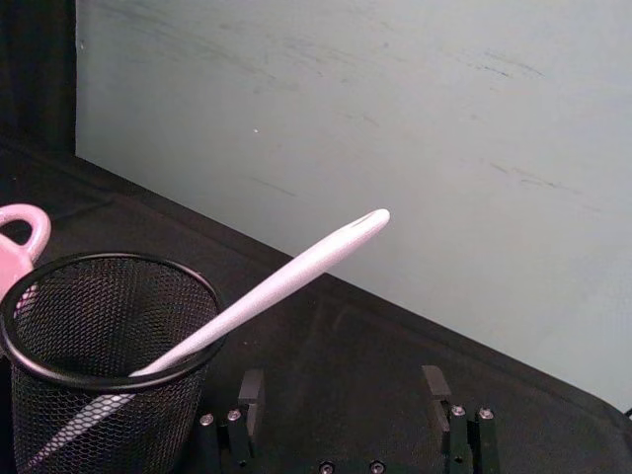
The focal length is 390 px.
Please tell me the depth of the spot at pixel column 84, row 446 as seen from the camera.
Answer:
~15.2 cm
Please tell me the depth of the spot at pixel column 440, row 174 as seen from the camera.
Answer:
~65.9 cm
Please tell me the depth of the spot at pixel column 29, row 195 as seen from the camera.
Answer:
~39.5 cm
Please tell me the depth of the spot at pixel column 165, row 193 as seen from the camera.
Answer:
~84.3 cm
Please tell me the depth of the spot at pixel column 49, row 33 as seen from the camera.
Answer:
~72.0 cm
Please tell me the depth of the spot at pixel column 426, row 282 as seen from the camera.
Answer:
~73.6 cm
